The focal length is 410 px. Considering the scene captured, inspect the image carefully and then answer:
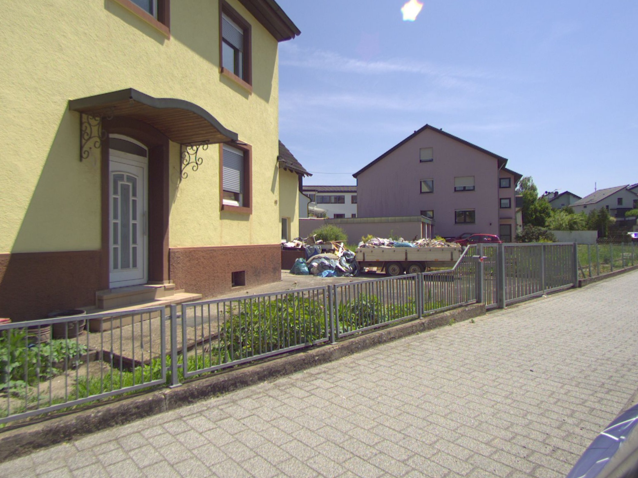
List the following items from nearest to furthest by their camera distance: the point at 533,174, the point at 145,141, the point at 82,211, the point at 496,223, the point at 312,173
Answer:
the point at 82,211 < the point at 145,141 < the point at 312,173 < the point at 496,223 < the point at 533,174

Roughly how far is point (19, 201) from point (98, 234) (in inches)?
45.3

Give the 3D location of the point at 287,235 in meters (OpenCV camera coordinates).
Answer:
(-1.46, -0.17, 18.52)

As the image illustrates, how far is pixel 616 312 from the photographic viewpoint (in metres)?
8.28

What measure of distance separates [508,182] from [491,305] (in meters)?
38.9

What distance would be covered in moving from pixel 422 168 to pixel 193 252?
34.3m

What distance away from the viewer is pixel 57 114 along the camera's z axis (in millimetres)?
4897

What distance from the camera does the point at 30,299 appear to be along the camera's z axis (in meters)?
4.54

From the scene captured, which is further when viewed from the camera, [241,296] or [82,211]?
[241,296]

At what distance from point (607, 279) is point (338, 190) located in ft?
192

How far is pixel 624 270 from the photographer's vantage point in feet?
53.0

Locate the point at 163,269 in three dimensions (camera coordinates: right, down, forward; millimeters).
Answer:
(-2645, 497, 6718)

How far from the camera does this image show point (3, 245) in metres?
4.29

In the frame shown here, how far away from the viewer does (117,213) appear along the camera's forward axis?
6.17 meters

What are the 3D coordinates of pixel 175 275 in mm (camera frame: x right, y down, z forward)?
(-2502, 616, 6909)

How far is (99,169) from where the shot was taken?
5.49m

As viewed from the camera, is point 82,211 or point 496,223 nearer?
point 82,211

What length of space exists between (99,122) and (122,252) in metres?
1.93

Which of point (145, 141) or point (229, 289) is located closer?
point (145, 141)

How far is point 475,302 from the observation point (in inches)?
295

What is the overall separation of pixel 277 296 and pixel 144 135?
3.80 meters

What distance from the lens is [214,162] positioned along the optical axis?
8.12 m

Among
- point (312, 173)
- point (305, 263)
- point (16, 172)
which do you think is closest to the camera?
point (16, 172)
